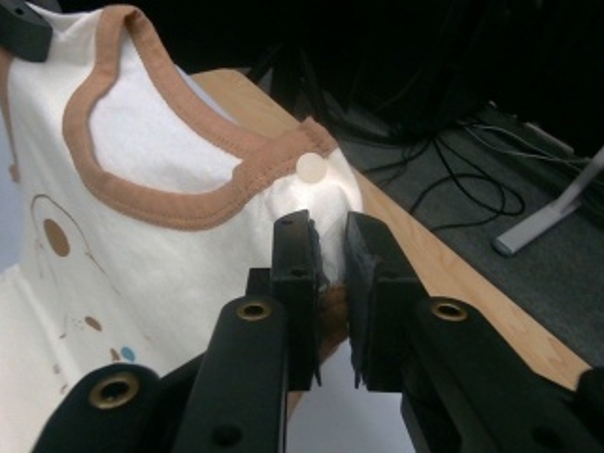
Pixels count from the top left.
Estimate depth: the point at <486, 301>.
0.41 m.
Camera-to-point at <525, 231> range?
1.42 m.
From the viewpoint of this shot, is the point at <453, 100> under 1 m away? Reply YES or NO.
NO.
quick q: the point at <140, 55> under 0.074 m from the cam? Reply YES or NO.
NO.
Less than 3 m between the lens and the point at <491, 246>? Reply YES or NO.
YES.
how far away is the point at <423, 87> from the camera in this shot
1.48 m.
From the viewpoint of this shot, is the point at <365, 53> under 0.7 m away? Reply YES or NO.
NO.
